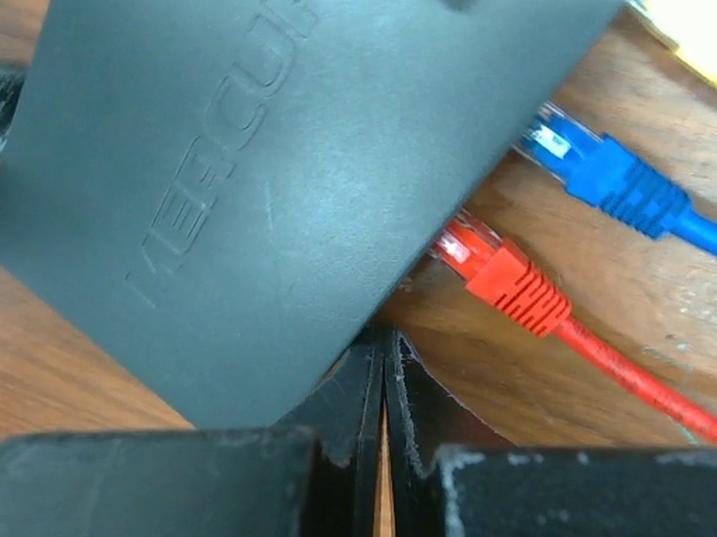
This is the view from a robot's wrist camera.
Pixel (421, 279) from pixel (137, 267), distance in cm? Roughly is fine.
7
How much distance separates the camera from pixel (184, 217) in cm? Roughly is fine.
13
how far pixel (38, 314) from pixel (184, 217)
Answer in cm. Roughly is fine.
10
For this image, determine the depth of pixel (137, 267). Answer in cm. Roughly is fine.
14
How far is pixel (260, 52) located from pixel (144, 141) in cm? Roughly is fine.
4
